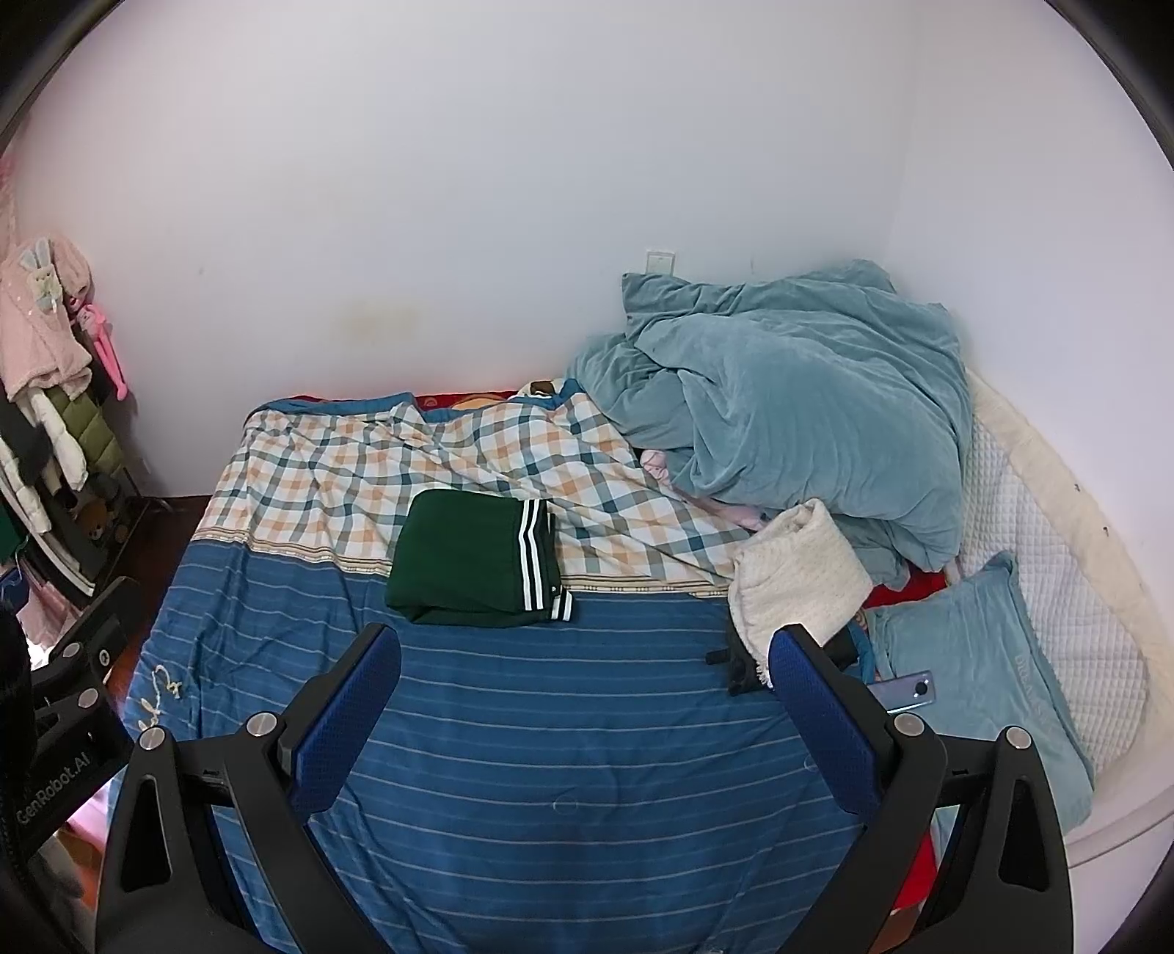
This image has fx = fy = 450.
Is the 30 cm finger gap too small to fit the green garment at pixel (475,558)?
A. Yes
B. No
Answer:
A
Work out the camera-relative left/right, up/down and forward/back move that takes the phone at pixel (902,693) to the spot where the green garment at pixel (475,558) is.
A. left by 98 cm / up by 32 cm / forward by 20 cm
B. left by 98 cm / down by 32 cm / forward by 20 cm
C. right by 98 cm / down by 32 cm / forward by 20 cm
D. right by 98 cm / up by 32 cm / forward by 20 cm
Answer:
A
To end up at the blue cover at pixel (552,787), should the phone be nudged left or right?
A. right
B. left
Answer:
B
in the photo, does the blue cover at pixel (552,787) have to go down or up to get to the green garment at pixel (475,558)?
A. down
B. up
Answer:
B
